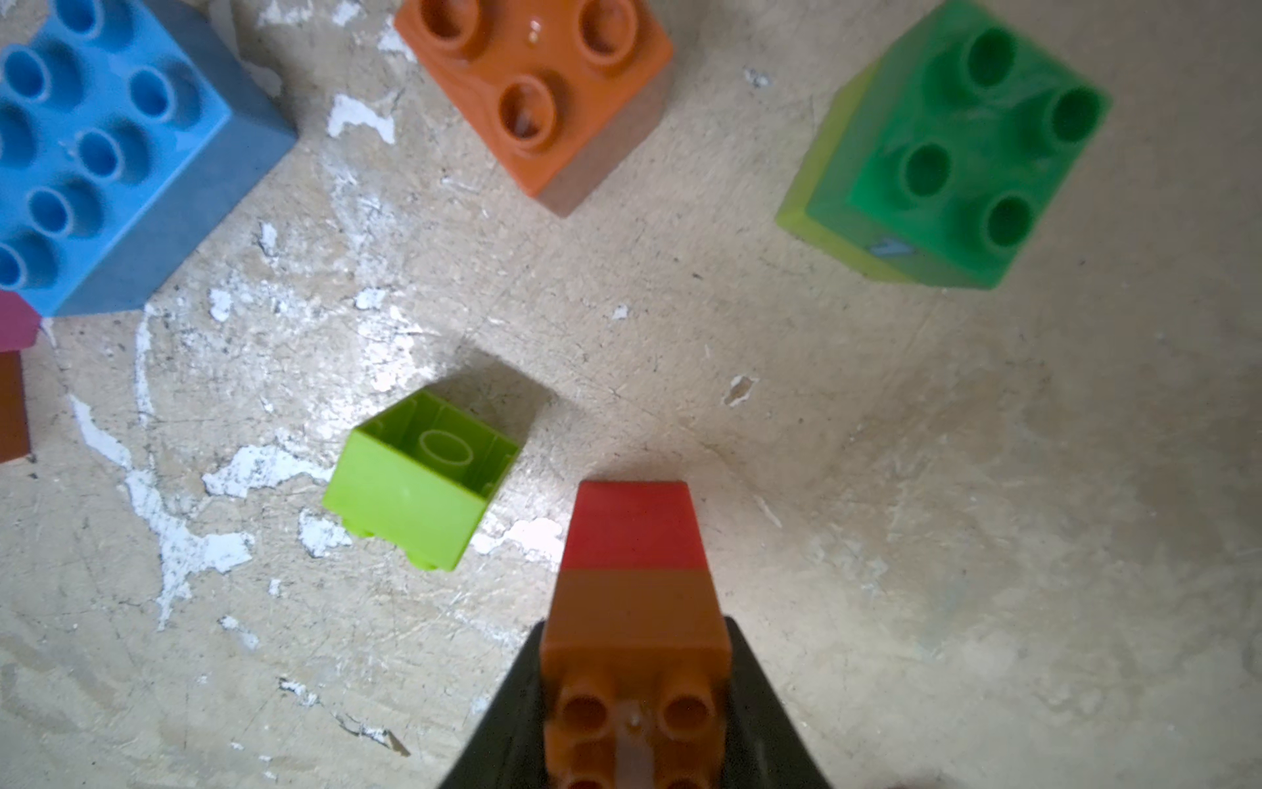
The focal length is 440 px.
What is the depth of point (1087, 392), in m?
0.12
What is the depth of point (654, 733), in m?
0.07
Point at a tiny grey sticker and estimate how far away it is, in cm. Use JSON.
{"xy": [891, 248], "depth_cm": 8.5}
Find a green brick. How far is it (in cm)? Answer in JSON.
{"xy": [422, 464], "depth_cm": 9.4}
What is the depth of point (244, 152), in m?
0.10
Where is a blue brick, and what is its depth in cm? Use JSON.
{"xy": [142, 133], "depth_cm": 8.9}
